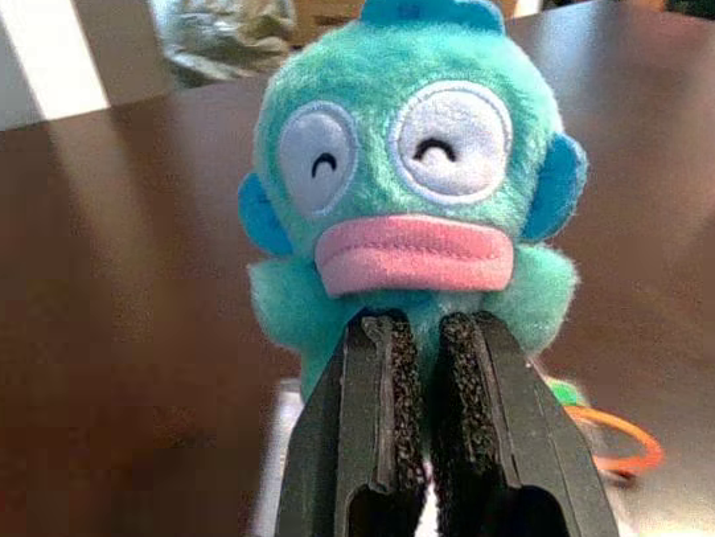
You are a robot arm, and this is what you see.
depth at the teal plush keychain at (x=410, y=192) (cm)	9.7
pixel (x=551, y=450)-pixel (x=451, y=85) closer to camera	pixel (x=551, y=450)
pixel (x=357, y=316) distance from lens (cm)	9.5
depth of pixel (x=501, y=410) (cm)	7.3
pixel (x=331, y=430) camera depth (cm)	7.1
